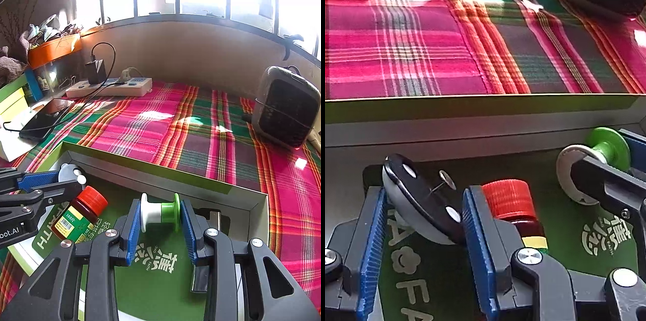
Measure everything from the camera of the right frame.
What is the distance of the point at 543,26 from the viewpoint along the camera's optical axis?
0.269m

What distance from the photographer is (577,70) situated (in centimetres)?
25.1

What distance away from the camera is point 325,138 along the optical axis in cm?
13.2

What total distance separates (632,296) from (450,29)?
208 mm

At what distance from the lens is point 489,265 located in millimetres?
82

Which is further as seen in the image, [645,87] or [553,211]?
[645,87]

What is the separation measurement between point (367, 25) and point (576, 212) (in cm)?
17.8

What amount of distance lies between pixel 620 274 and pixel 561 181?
0.335 ft

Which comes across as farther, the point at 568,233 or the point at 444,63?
the point at 444,63

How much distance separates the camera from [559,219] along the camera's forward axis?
6.68 inches

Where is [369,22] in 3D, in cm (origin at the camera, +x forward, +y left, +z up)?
(19.4, 7.8, 9.5)

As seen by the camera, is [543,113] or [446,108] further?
[543,113]

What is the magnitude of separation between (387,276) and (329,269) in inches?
2.25

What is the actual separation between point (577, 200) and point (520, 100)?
66 millimetres

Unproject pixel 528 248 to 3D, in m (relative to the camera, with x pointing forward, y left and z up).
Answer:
(0.089, -0.013, -0.025)

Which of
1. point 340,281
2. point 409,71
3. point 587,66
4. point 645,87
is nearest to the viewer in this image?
point 340,281

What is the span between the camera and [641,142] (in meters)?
0.164

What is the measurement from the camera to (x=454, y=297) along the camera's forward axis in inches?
5.13

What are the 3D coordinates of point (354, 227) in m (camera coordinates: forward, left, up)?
(0.090, 0.039, -0.021)

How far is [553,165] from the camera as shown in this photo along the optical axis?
18.6 cm

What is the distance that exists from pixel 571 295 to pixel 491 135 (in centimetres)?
11.1

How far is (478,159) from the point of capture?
6.68 inches

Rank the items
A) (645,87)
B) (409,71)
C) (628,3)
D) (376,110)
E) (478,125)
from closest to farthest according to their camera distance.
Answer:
(376,110) → (478,125) → (409,71) → (645,87) → (628,3)
